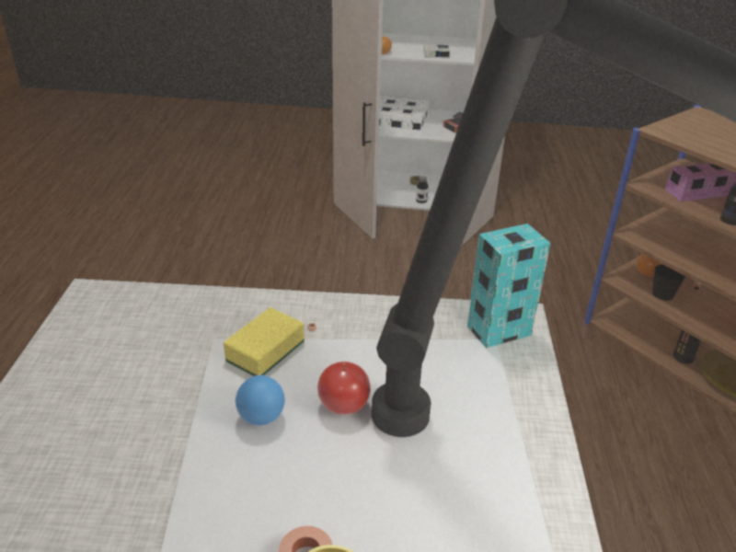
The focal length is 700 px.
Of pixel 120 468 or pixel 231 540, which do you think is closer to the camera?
pixel 231 540

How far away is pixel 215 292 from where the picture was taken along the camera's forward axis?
3.929 feet

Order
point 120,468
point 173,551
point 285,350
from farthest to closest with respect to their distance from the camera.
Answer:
point 285,350
point 120,468
point 173,551

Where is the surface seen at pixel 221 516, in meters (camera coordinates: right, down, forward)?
(-0.175, 0.286, 0.827)

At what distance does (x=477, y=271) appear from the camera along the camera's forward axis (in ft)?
3.48

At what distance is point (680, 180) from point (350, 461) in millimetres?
1418

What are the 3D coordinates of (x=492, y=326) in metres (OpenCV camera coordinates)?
(0.191, 0.077, 1.065)

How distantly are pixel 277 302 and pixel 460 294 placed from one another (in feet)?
4.27

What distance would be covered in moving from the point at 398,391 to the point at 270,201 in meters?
2.09

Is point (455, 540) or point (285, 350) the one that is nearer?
point (455, 540)

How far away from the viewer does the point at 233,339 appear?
1033mm

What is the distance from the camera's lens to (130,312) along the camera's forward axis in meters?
1.15

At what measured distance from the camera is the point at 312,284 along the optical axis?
2422 mm

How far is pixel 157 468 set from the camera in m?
0.89

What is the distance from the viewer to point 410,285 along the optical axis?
814 mm

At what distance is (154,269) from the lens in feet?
8.13

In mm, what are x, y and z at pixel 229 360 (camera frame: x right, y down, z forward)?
(-207, 126, 1041)

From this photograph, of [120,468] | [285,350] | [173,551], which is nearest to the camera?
[173,551]

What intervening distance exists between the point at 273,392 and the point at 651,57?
597 millimetres

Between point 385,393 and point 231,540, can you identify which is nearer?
point 231,540

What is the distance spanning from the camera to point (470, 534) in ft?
2.67

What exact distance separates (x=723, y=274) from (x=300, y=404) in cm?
143.6

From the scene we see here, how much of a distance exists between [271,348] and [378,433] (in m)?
0.20
